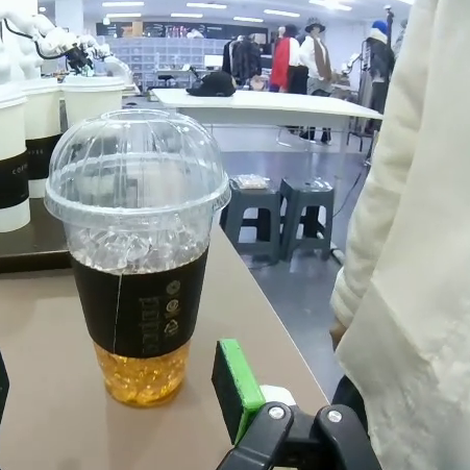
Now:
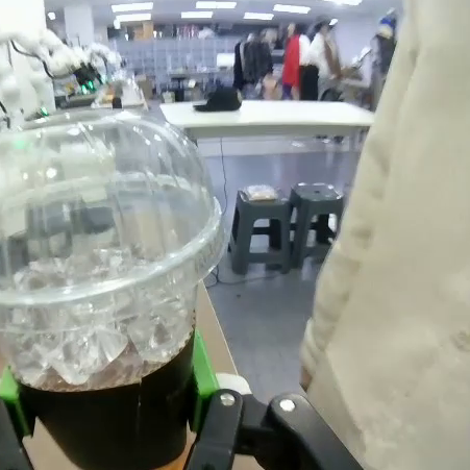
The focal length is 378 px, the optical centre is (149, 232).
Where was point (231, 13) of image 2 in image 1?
[222, 14]
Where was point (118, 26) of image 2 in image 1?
[107, 23]
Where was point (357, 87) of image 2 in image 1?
[346, 90]
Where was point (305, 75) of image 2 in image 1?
[294, 76]
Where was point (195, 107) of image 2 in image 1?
[188, 91]
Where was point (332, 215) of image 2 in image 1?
[323, 207]
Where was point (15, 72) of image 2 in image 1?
[6, 50]
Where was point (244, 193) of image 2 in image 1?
[234, 181]
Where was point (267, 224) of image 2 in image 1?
[256, 215]
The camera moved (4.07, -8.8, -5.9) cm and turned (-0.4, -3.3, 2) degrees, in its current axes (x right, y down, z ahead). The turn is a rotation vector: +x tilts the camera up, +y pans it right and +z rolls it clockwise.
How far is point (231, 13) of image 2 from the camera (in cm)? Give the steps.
In image 1: (222, 14)
Lens distortion: too large to triangulate
Depth ≈ 497.1 cm
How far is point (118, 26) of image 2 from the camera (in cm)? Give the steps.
In image 1: (107, 23)
Lens distortion: too large to triangulate
Depth ≈ 507.5 cm
